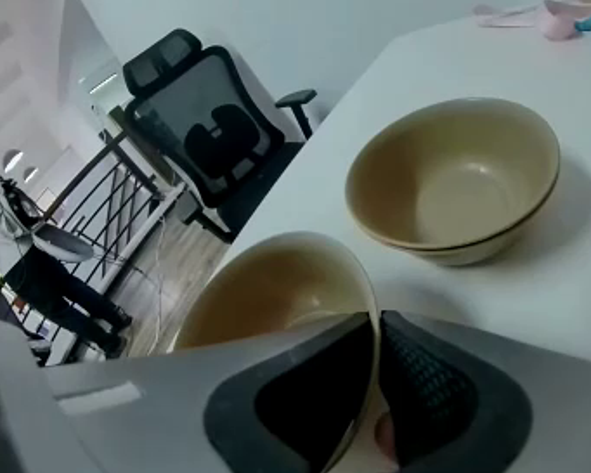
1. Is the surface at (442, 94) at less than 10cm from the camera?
No.
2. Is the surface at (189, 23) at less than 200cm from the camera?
Yes.
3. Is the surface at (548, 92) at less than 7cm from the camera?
No.
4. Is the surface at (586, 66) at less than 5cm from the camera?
No.
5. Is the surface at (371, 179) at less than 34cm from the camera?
Yes.
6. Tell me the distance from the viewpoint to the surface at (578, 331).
7.0cm.
